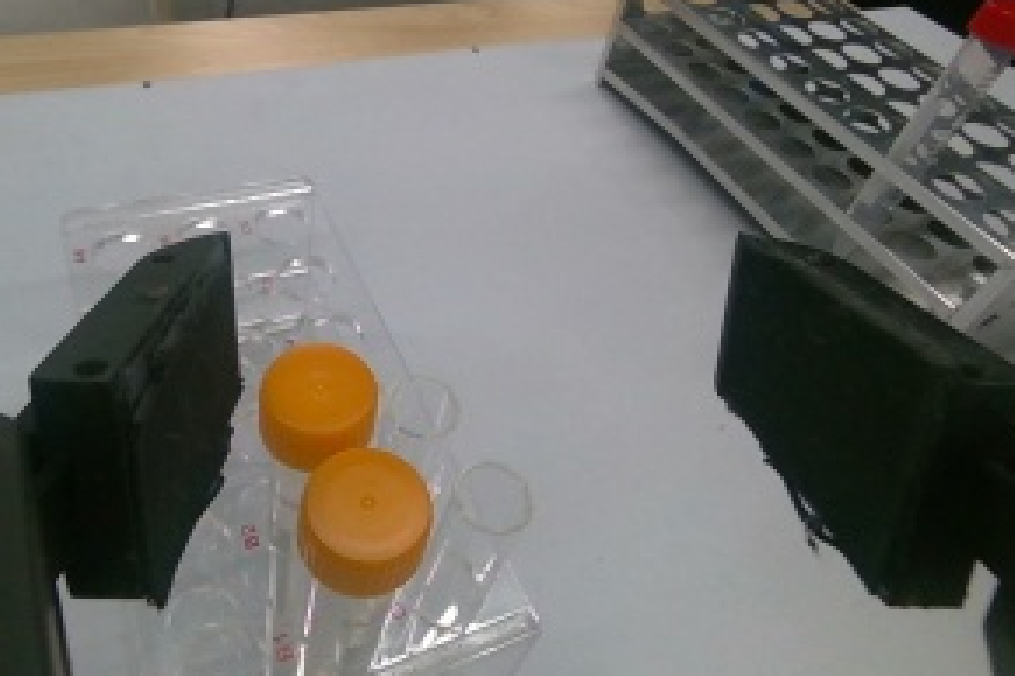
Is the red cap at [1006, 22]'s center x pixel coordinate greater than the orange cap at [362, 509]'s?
yes
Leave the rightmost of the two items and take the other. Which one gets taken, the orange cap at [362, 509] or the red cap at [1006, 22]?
the orange cap
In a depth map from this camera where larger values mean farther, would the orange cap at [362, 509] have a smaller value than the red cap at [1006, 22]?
yes
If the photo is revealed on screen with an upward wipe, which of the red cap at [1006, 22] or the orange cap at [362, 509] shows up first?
the orange cap
